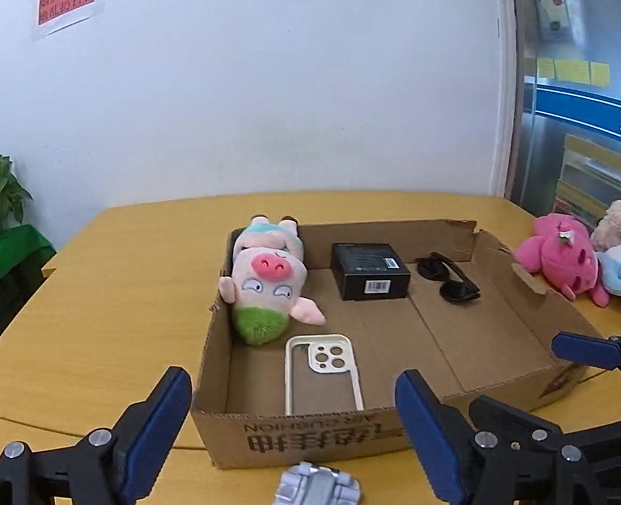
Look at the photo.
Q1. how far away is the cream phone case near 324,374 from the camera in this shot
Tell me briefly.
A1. 33.6 cm.

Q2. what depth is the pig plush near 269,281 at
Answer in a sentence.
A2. The camera is 35.9 cm from the pig plush near 269,281.

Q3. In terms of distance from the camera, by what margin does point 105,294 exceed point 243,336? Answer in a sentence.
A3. It's 11.4 cm deeper.

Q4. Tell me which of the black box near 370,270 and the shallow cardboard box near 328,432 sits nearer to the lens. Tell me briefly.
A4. The shallow cardboard box.

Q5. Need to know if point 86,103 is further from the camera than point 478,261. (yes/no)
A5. yes

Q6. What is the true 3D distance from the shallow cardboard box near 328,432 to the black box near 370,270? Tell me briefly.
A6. Somewhere around 27.0 cm.

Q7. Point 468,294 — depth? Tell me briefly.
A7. Estimated at 44.3 cm.

